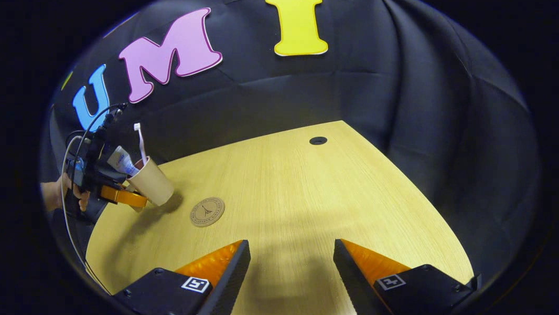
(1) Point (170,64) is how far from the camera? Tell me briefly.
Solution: Approximately 36.5cm.
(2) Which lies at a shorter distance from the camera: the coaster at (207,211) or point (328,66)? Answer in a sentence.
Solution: The closer one is the coaster at (207,211).
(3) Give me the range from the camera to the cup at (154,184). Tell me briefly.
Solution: Close to 26.9cm.
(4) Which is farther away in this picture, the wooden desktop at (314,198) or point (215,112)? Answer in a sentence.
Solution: Point (215,112) is the more distant one.
